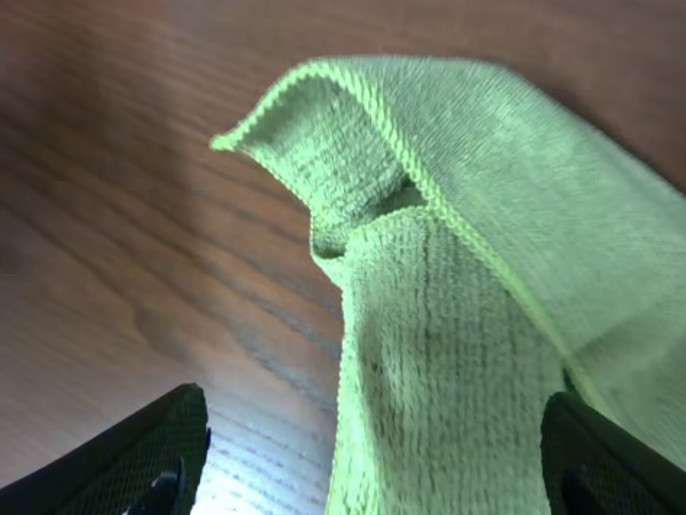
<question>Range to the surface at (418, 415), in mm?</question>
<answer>124 mm</answer>
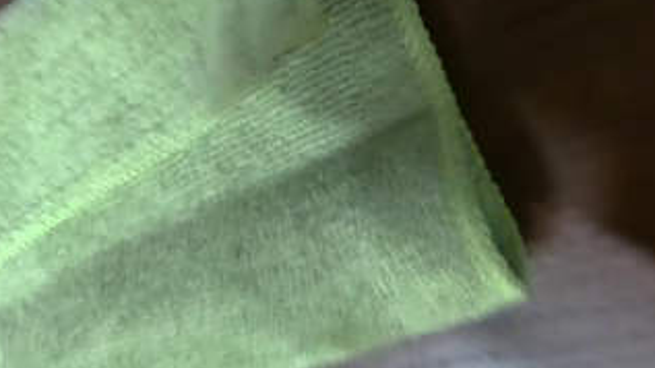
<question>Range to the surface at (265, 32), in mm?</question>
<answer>142 mm</answer>
